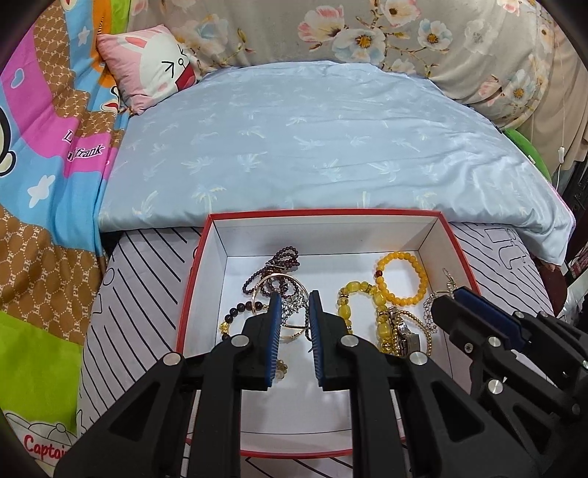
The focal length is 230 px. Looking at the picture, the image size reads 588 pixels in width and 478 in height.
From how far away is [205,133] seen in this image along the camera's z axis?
34.7 centimetres

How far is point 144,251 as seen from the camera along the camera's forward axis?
240 millimetres

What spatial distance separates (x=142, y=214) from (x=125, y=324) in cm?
13.3

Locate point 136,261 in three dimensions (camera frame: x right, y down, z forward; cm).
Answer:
(-19.6, 2.8, 23.0)

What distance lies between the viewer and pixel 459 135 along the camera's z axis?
0.413 meters

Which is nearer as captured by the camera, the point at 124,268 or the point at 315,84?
the point at 124,268

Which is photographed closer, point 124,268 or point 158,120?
point 124,268

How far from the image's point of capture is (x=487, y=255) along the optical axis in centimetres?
23.0

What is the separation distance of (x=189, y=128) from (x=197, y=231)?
0.247m

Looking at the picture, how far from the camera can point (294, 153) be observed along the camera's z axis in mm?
302

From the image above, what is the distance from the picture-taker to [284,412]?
0.143 m

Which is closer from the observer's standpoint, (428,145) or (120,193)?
(120,193)

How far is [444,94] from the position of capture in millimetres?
684

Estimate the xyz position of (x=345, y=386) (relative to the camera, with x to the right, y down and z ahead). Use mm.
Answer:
(18, 51, 65)

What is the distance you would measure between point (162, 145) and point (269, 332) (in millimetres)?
395

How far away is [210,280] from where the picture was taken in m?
0.186

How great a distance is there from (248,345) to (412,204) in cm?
24.2

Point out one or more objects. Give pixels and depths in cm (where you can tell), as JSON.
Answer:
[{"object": "dark bead string", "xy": [279, 257]}, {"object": "yellow bead strand", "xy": [352, 294]}, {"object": "cartoon blanket", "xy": [48, 183]}, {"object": "pale blue quilt", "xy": [312, 146], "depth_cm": 31.4}, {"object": "watch", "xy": [404, 331], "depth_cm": 17.4}, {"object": "pink rabbit pillow", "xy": [154, 66]}]
